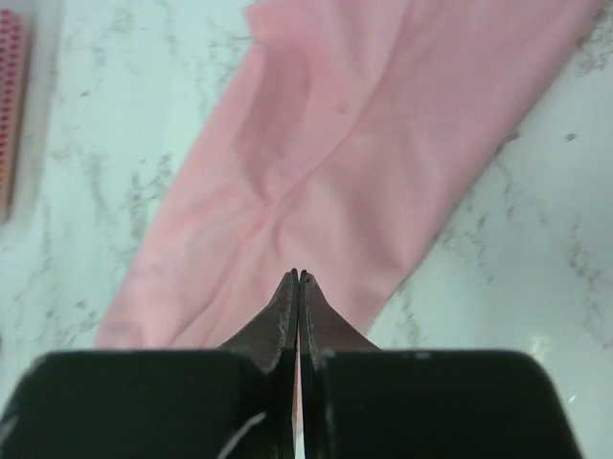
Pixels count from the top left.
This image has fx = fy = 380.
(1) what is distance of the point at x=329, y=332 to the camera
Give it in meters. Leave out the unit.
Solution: 0.088
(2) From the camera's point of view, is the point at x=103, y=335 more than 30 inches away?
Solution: No
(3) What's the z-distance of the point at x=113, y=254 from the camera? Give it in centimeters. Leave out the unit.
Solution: 37.5
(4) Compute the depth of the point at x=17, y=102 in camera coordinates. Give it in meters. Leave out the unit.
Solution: 0.449
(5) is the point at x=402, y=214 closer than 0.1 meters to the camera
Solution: No
